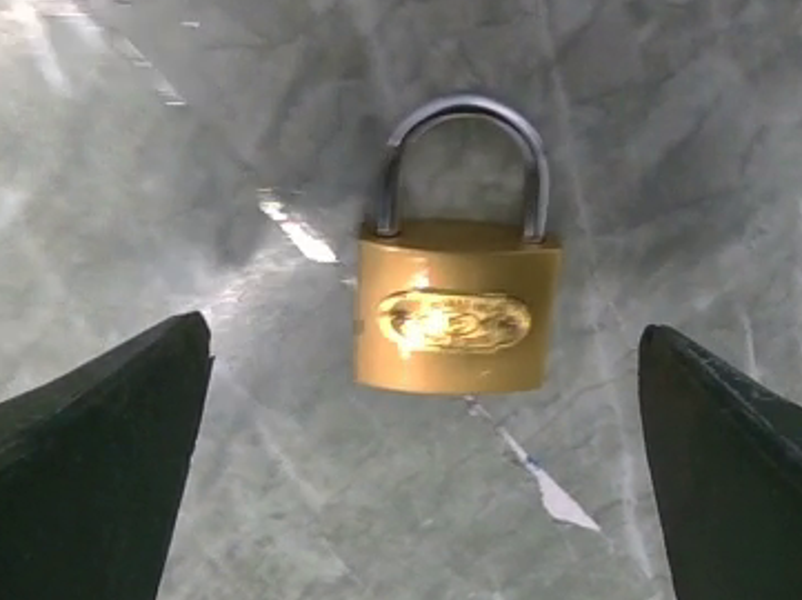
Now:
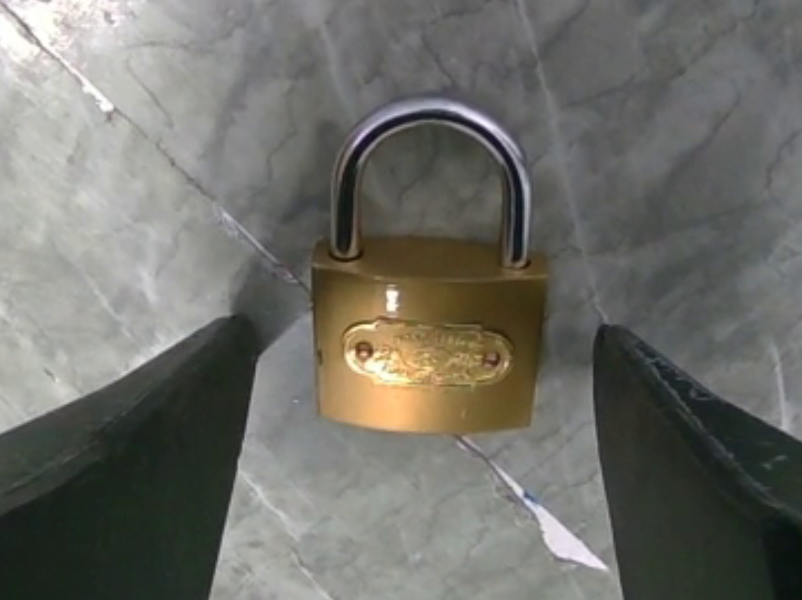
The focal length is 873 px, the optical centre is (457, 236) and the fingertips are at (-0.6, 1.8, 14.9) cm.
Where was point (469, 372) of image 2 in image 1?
[491, 337]
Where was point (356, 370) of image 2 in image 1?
[390, 337]
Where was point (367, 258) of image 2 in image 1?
[406, 236]
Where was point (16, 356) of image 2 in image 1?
[69, 335]
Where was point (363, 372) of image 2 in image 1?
[396, 339]
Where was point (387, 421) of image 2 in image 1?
[415, 384]
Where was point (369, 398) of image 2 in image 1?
[400, 364]
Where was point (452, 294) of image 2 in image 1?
[479, 267]
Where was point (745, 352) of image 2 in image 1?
[721, 320]
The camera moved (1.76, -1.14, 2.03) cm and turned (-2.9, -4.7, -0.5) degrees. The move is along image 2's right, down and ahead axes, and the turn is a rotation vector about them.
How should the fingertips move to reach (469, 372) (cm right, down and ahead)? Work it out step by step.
Match in image 1: (491, 337)
Lens distortion: small
Corrected for the turn = (491, 337) rotated by (2.9, 4.7, 0.5) degrees = (562, 294)
Shift in x = 562 - 469 = 93 px
Pixels from centre = 562 - 457 = 105 px
Depth = (focal length * move right - pixels from centre * move ahead) / shift = (873 * 1.76 - 105 * 2.03) / 93 = (1536.48 - 213.15) / 93 = 1323.33 / 93 = 14.2 cm
Right of the camera = (x - centre x) * depth / focal length = (469 - 457) * 14.2 / 873 = 0.2 cm
Down from the camera = (y - centre y) * depth / focal length = (372 - 236) * 14.2 / 873 = 2.2 cm
From the fingertips = (right, down, depth) - fingertips = (0.2, 2.2, 14.2) - (-0.6, 1.8, 14.9) = (0.8, 0.4, -0.7) cm
Between the fingers? yes
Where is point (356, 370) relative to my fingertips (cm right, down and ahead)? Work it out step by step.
Match in image 1: (390, 337)
Lens distortion: small
Corrected for the turn = (390, 337) rotated by (2.9, 4.7, 0.5) degrees = (461, 292)
Shift in x = 461 - 356 = 105 px
Pixels from centre = 461 - 457 = 4 px
Depth = (focal length * move right - pixels from centre * move ahead) / shift = (873 * 1.76 - 4 * 2.03) / 105 = (1536.48 - 8.12) / 105 = 1528.36 / 105 = 14.6 cm
Right of the camera = (x - centre x) * depth / focal length = (356 - 457) * 14.6 / 873 = -1.7 cm
Down from the camera = (y - centre y) * depth / focal length = (370 - 236) * 14.6 / 873 = 2.2 cm
From the fingertips = (right, down, depth) - fingertips = (-1.7, 2.2, 14.6) - (-0.6, 1.8, 14.9) = (-1.1, 0.4, -0.3) cm
Between the fingers? yes
